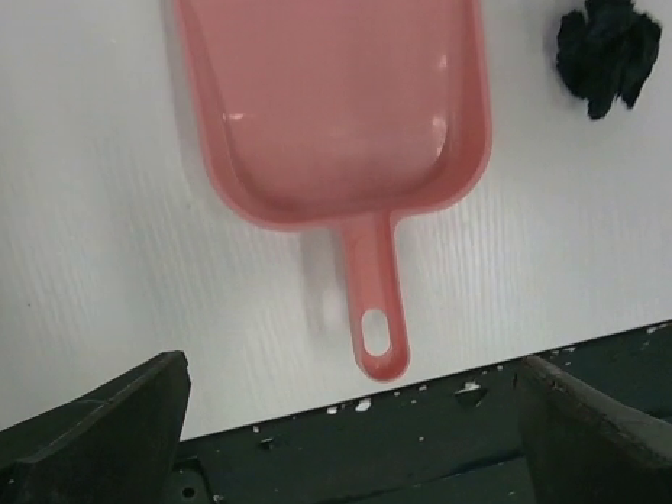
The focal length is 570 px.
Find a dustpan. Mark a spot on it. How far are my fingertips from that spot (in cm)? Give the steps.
Where the fingertips would meet: at (346, 372), depth ≈ 14.9 cm
Dustpan: at (336, 96), depth ≈ 28.4 cm
Ahead = object depth − fingertip depth = 28.4 − 14.9 = 13.5 cm
Right of the fingertips ≈ -0.4 cm
Down from the fingertips ≈ -12.1 cm
Straight-line distance = √(ahead² + right² + down²) = √(13.5² + (-0.4)² + (-12.1)²) = 18.1 cm
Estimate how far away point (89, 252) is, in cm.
28.4
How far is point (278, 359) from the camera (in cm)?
31.5
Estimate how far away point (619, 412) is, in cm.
10.3
